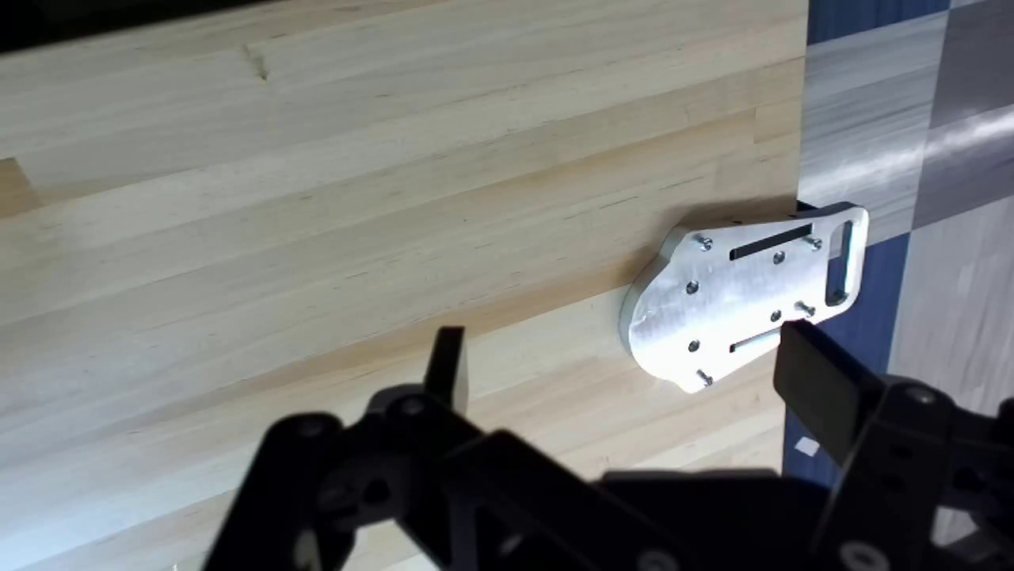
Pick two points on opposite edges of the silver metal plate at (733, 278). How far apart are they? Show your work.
Real size ≈ 27.0 cm
Opposite edges: (625, 343), (866, 211)
Size in the image = sqrt((866 - 625)^2 + (343 - 211)^2) = 275 px
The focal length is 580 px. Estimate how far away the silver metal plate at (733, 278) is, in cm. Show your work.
Depth = focal length * real size / size in the image = 580 * 27.0 / 275 = 56.9 cm
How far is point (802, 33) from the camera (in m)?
0.479
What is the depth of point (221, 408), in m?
0.462
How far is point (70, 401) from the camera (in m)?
0.421
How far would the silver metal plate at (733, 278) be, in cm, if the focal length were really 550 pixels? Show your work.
Depth = focal length * real size / size in the image = 550 * 27.0 / 275 = 54.0 cm
